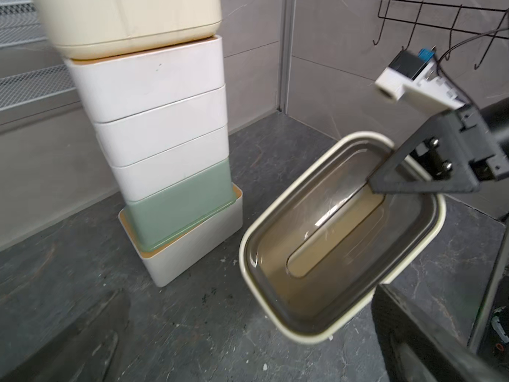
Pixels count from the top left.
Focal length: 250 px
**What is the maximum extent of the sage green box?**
0.172 meters

